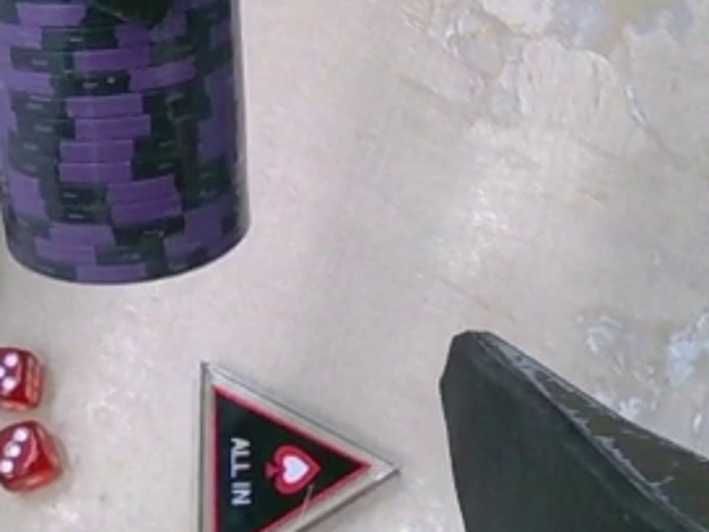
1. please estimate depth for pixel (9, 214)
Tell me briefly.
Estimated at 166 mm.
2. Which of pixel (9, 317) and pixel (45, 71) is the camera farther from? Answer in a sentence.
The more distant is pixel (9, 317).
3. What's the range from the camera to pixel (388, 359)? Answer in a sentence.
The depth is 371 mm.
4. Pixel (9, 214) to pixel (349, 317), how far? Tell me briefly.
218 mm or so.
5. Q: distance between pixel (9, 317) and pixel (645, 471)? Tell me briefly.
Estimated: 320 mm.
